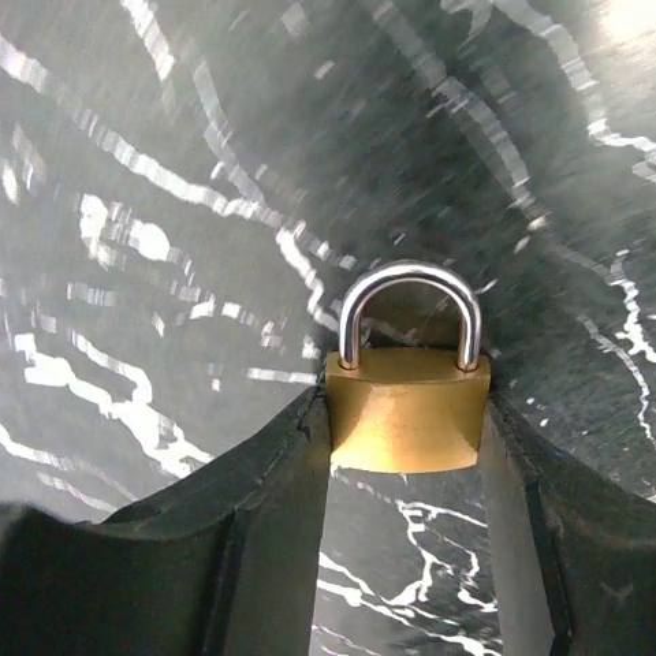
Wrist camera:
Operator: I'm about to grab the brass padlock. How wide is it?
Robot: 3.7 cm
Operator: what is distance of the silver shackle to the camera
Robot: 12.2 cm
